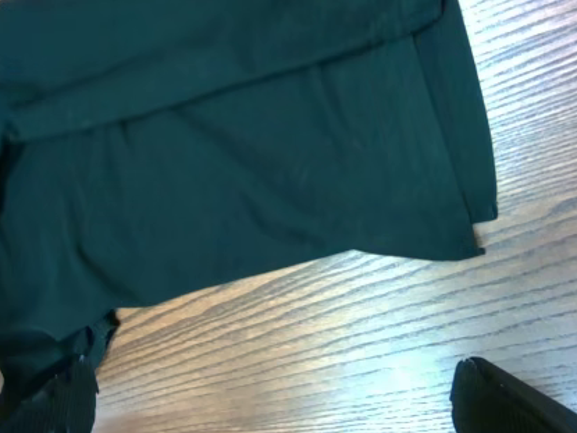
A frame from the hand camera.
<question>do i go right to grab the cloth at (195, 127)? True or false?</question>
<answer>False.</answer>
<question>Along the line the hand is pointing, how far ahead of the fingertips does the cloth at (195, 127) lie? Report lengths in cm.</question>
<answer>Approx. 26.8 centimetres.</answer>
